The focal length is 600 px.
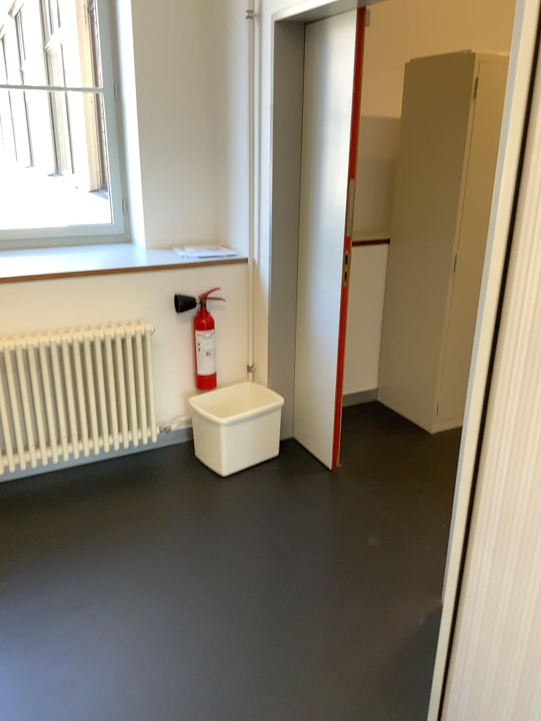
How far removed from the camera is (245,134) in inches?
115

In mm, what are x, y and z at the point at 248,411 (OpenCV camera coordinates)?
(-106, 244, 2886)

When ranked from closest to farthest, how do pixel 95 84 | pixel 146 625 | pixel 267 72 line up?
pixel 146 625, pixel 267 72, pixel 95 84

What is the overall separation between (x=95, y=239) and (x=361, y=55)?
1782 mm

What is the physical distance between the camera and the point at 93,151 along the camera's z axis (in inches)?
129

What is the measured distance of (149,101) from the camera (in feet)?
9.95

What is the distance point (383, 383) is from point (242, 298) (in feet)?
3.51

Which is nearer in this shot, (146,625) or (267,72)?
(146,625)

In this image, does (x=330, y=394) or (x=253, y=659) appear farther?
(x=330, y=394)

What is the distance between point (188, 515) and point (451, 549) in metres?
1.46

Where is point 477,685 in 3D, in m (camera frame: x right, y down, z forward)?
(0.45, 0.71, 1.33)

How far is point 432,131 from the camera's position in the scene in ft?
9.79

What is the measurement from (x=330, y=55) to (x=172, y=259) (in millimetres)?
1166

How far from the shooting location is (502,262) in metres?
1.11

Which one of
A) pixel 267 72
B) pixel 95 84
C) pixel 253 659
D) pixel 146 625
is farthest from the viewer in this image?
pixel 95 84

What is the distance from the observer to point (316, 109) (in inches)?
102

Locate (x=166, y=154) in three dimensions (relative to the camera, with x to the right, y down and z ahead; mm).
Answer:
(-549, -1086, 3162)

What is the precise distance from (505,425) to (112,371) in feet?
6.63

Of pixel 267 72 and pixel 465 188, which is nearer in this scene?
pixel 267 72

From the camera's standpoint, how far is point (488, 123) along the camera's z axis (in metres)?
2.72

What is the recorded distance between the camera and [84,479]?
285 cm

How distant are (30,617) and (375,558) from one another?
4.10 ft

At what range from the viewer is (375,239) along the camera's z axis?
3.61m
